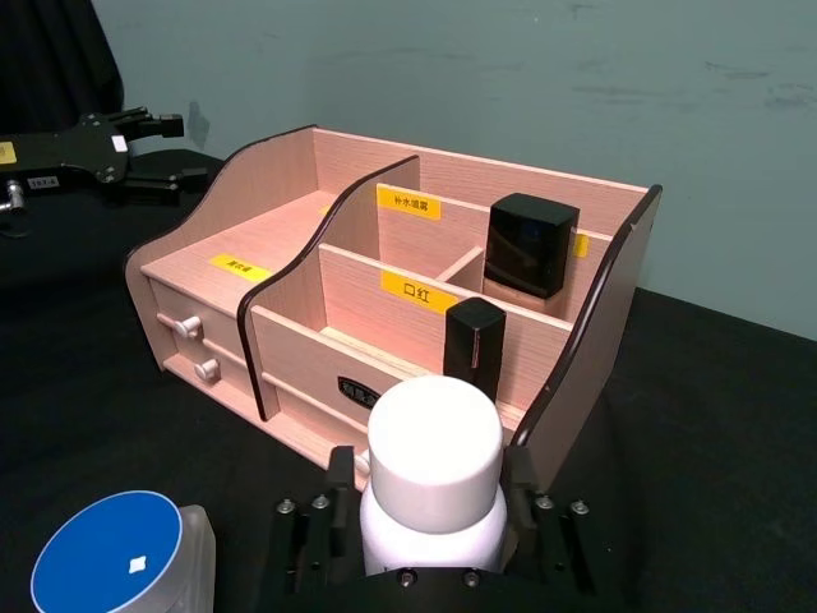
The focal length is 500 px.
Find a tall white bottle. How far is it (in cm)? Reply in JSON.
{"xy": [432, 507], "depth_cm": 12.0}
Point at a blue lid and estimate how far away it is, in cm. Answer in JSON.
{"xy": [118, 545], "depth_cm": 20.0}
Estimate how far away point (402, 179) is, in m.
0.358
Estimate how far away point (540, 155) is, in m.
0.473
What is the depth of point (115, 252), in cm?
53.4
